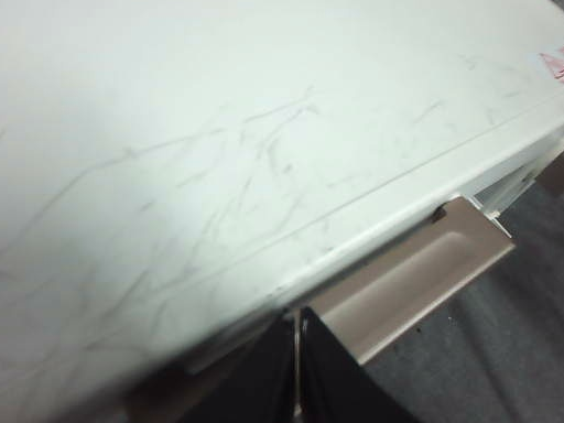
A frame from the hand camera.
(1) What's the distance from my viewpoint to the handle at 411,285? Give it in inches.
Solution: Looks like 6.3 inches.
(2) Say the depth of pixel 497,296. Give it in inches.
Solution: That's 16.2 inches.
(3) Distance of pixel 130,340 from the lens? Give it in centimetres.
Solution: Roughly 11.7 centimetres from the viewpoint.
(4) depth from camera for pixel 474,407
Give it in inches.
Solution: Looks like 13.8 inches.
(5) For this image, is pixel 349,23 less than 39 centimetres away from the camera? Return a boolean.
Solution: true
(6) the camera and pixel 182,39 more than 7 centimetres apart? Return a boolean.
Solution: true
